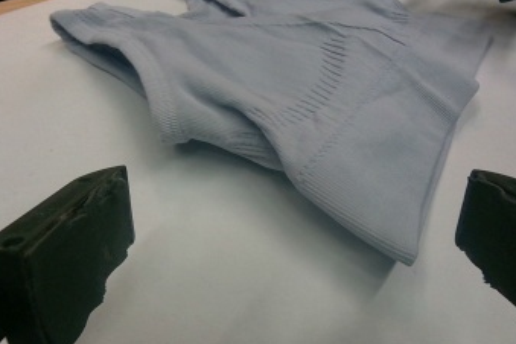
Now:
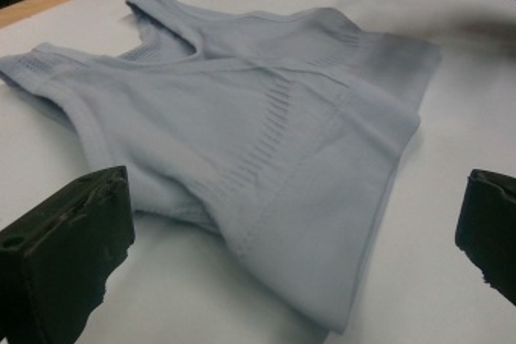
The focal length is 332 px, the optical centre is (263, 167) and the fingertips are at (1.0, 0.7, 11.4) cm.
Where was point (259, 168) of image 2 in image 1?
[317, 107]
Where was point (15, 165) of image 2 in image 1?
[67, 105]
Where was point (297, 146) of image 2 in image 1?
[355, 92]
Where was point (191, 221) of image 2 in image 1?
[245, 155]
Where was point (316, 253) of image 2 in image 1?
[379, 188]
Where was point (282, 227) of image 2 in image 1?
[343, 159]
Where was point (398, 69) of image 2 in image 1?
[450, 43]
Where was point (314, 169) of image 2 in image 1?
[373, 114]
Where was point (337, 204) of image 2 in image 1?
[397, 149]
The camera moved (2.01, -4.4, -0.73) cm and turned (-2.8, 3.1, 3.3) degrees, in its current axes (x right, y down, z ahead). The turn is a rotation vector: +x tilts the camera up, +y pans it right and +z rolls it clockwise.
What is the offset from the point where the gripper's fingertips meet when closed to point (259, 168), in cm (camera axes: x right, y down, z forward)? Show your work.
Match in image 1: (317, 107)
Lens distortion: small
With the camera's turn undone = (317, 107) rotated by (2.8, -3.1, -3.3) degrees = (295, 88)
Disparity in y = 88 − 168 = -80 px
Pixels from centre = 88 − 167 = -79 px
Depth = (focal length × move down − pixels from centre × move ahead) ÷ disparity = (332 × (-4.4) − (-79) × (-0.73)) ÷ (-80) = (-1460.8 − 57.67) ÷ (-80) = -1518.47 ÷ (-80) = 19.0 cm
Right of the camera = (x − centre x) × depth ÷ focal length = (259 − 263) × 19.0 ÷ 332 = -0.2 cm
Down from the camera = (y − centre y) × depth ÷ focal length = (168 − 167) × 19.0 ÷ 332 = 0.1 cm
Offset = (right, down, depth) − fingertips = (-0.2, 0.1, 19.0) − (1.0, 0.7, 11.4) = (-1.2, -0.6, 7.6) cm
Between the fingers? no
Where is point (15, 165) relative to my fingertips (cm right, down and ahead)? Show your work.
Match in image 1: (67, 105)
Lens distortion: small
With the camera's turn undone = (67, 105) rotated by (2.8, -3.1, -3.3) degrees = (36, 98)
Disparity in y = 98 − 165 = -67 px
Pixels from centre = 98 − 167 = -69 px
Depth = (focal length × move down − pixels from centre × move ahead) ÷ disparity = (332 × (-4.4) − (-69) × (-0.73)) ÷ (-67) = (-1460.8 − 50.37) ÷ (-67) = -1511.17 ÷ (-67) = 22.6 cm
Right of the camera ≈ -17.1 cm
Down from the camera ≈ -0.2 cm
Offset = (right, down, depth) − fingertips = (-17.1, -0.2, 22.6) − (1.0, 0.7, 11.4) = (-18.1, -0.9, 11.2) cm
Between the fingers? no
